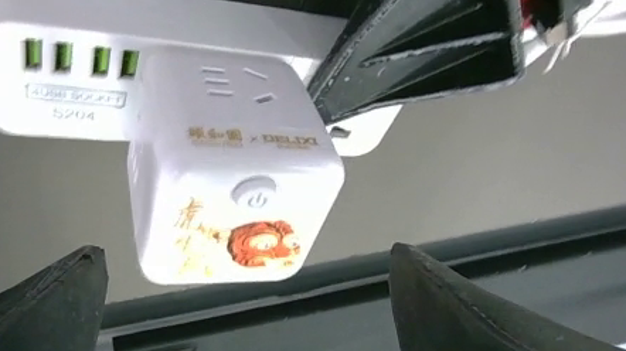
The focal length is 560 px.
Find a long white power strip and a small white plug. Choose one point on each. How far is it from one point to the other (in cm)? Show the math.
Long white power strip: pixel (67, 41), depth ≈ 18.2 cm
Small white plug: pixel (237, 173), depth ≈ 15.8 cm
Difference in the image plane ≈ 7.1 cm
Depth difference = 18.2 - 15.8 = 2.4 cm
Distance = √(difference in the image plane² + depth difference²) = √(7.1² + 2.4²) = 7.5 cm
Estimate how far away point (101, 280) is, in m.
0.144
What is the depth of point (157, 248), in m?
0.170
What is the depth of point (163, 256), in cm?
17.2
